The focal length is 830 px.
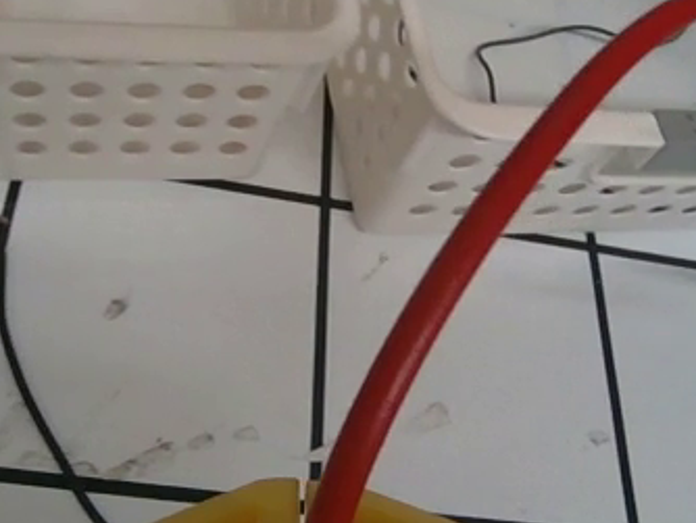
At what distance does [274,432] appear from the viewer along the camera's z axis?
0.24 meters

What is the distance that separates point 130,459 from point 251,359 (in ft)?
0.15

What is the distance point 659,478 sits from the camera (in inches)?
10.57

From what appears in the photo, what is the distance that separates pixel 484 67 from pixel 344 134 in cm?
8.1

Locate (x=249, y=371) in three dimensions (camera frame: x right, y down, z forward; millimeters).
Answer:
(-29, 32, 243)

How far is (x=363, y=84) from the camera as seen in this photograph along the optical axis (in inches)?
9.69

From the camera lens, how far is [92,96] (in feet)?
0.65

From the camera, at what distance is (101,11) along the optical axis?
282mm

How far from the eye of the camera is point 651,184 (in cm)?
25.9

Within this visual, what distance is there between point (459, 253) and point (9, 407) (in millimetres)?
186

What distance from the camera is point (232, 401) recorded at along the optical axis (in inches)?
9.37

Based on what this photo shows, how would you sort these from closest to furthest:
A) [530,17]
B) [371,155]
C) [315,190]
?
[371,155] < [315,190] < [530,17]

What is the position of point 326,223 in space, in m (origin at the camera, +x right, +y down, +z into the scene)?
(-0.008, -0.013, 0.274)

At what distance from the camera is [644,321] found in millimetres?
295

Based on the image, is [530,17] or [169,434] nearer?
[169,434]

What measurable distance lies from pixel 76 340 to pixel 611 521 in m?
0.17

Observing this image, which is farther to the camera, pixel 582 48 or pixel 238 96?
pixel 582 48
